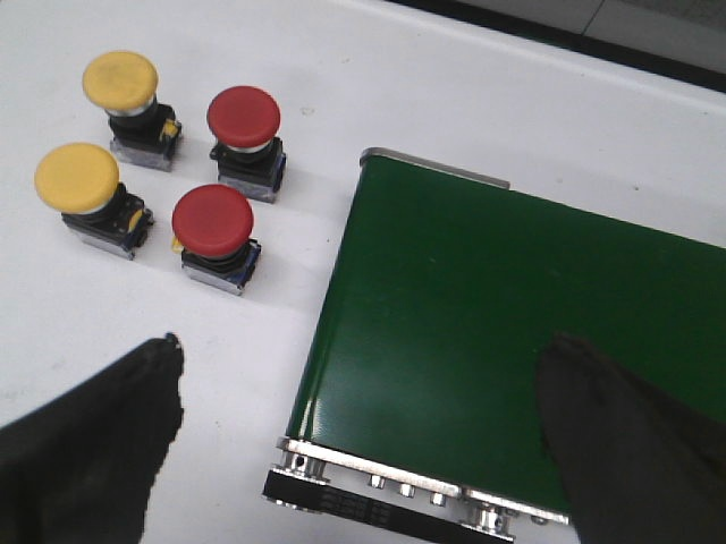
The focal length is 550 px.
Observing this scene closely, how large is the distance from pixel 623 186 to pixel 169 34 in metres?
0.34

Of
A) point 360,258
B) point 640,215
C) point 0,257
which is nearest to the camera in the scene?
point 360,258

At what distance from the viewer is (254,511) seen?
293mm

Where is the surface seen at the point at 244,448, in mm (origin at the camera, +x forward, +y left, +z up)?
(304, 65, -110)

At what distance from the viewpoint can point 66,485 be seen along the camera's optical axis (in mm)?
73

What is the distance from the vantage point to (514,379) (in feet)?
0.86

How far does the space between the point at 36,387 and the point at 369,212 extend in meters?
0.20

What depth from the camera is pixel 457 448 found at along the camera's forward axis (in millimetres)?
249

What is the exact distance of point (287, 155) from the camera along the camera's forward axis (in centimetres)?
37.3

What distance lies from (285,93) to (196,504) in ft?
0.87

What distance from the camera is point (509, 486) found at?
9.66 inches

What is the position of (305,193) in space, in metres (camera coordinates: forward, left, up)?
(0.364, 0.038, 0.035)

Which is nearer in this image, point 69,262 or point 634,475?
point 634,475

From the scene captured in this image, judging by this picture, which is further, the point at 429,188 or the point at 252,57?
the point at 252,57

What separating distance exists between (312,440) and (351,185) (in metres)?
0.18

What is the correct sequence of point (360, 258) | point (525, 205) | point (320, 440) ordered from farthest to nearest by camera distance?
point (525, 205), point (360, 258), point (320, 440)

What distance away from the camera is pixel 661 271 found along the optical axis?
0.29 metres

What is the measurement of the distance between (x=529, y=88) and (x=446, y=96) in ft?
0.21

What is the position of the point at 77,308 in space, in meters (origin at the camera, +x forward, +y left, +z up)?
(0.322, 0.164, -0.036)

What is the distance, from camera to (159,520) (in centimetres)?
28.7

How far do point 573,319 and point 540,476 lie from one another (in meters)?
0.08

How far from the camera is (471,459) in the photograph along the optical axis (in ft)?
0.81

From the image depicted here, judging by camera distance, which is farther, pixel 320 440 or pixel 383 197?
pixel 383 197
